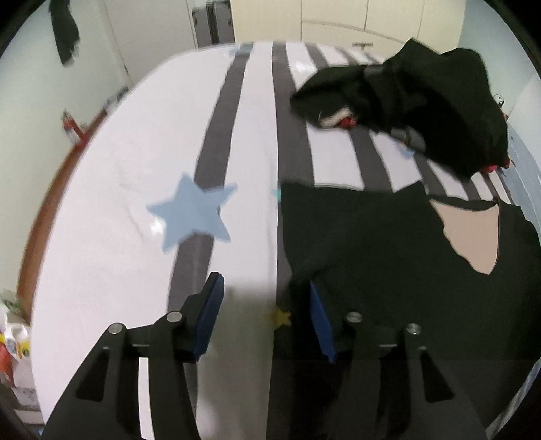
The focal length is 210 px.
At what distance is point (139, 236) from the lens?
17.9cm

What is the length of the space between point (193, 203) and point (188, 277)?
0.240 ft

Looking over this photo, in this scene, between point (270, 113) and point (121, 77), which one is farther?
point (121, 77)

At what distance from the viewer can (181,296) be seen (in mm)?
152

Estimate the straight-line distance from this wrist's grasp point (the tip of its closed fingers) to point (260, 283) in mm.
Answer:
30

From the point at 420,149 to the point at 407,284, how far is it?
0.208 meters

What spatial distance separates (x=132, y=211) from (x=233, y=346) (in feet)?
0.562

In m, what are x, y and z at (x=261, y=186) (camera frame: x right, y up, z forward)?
(-0.006, 0.033, 0.201)

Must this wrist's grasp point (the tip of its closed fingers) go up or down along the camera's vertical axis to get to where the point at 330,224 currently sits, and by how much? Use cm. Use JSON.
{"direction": "up", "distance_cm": 3.1}

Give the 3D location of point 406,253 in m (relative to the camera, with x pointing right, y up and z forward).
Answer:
(0.124, -0.029, 0.156)

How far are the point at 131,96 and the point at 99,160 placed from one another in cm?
23.2

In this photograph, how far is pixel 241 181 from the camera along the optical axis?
0.204 m

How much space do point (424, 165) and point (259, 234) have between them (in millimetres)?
238

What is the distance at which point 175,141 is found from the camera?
0.242 m

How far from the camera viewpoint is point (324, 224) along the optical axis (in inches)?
7.02

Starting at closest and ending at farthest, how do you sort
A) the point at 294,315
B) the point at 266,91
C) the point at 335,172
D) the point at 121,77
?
1. the point at 294,315
2. the point at 335,172
3. the point at 266,91
4. the point at 121,77

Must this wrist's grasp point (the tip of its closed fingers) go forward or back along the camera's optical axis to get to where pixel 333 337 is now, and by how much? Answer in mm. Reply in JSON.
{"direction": "back", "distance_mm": 63}

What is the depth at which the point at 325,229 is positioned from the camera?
17.6 centimetres

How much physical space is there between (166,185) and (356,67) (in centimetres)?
29.3

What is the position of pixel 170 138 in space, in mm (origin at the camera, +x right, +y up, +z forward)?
(-134, 113, 247)

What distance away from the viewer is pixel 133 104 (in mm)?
320

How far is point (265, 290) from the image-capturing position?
15.4 cm

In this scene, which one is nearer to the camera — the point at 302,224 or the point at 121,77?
the point at 302,224

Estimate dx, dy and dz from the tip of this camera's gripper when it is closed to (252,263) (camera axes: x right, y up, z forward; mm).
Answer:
(-12, 1, 34)

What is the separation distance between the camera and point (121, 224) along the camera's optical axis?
18.6 cm

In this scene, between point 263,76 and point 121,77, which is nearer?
point 263,76

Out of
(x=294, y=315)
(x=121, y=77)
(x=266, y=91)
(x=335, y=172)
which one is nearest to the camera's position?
(x=294, y=315)
